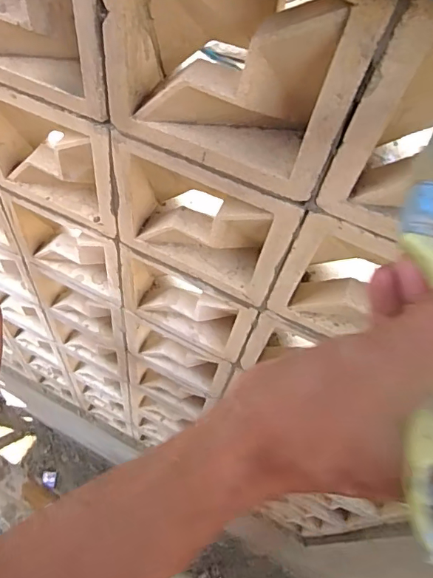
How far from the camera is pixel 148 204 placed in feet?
1.891

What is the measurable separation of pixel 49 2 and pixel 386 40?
0.914 feet

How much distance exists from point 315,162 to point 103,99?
0.200 m

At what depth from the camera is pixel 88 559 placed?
244 mm

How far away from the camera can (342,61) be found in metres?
0.293

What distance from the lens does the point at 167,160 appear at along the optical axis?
43.5 cm

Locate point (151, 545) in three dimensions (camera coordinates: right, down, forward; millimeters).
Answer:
(-31, 111, 233)

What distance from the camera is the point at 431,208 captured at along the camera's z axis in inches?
9.30

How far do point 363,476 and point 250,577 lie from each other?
6.712ft

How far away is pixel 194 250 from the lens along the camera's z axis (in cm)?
59.2

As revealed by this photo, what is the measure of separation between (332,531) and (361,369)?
1.234 m

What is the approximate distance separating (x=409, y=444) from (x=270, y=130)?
304 millimetres

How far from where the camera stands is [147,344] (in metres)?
0.920

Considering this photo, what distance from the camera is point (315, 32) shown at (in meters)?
0.288

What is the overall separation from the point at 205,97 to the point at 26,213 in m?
0.471

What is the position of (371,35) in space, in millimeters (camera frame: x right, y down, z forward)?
(93, -155, 272)

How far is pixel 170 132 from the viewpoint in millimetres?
410

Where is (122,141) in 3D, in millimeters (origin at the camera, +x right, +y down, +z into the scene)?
(-94, -149, 440)
